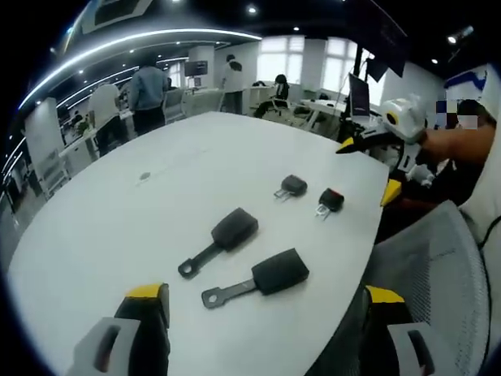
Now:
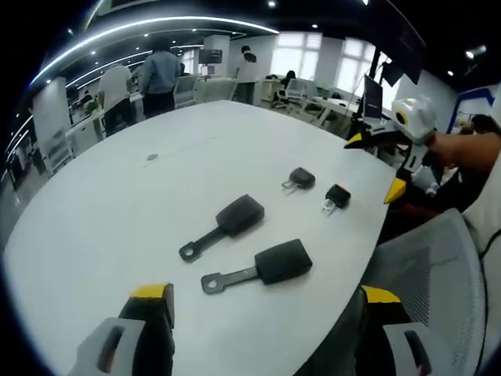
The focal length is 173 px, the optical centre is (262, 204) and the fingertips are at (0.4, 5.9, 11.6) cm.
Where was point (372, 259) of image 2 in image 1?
[370, 261]
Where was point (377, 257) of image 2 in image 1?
[375, 257]
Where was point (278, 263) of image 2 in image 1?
[275, 274]
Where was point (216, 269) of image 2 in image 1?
[215, 283]
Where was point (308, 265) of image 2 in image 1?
[305, 273]
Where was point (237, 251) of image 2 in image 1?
[234, 264]
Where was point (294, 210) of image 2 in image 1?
[288, 219]
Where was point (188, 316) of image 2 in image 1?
[191, 330]
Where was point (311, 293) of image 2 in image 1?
[309, 301]
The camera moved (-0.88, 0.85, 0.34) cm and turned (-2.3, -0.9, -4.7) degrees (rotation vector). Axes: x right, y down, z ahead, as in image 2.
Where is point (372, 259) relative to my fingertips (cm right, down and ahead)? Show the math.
Match in image 1: (370, 261)
Lens distortion: too large to triangulate
Depth by eye ≈ 27.4 cm
Right of the camera ≈ 21.2 cm
Down from the camera ≈ 10.6 cm
Offset = (right, down, depth) - fingertips = (21.2, 10.6, 27.4) - (0.4, 5.9, 11.6) = (20.8, 4.7, 15.8) cm
Would closing now pinch that exact spot? no
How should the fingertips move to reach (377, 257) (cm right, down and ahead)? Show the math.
Match in image 1: (375, 257)
Lens distortion: too large to triangulate
Depth by eye ≈ 26.3 cm
Right of the camera ≈ 21.6 cm
Down from the camera ≈ 10.0 cm
Offset = (right, down, depth) - fingertips = (21.6, 10.0, 26.3) - (0.4, 5.9, 11.6) = (21.2, 4.1, 14.7) cm
Would closing now pinch that exact spot? no
